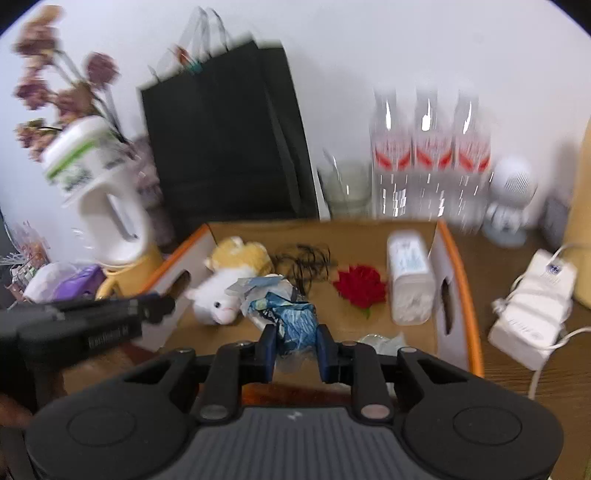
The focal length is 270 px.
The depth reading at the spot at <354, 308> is 0.301 m.
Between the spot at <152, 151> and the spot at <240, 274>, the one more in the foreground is the spot at <240, 274>.
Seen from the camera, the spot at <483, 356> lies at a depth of 0.211 m.
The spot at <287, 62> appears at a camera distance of 0.351 m.
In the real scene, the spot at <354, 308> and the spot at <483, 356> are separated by 0.152 m, point to point.
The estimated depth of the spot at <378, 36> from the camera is 0.285 m.
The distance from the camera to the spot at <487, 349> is 0.215 m.
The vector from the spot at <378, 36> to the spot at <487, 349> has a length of 0.432 m.
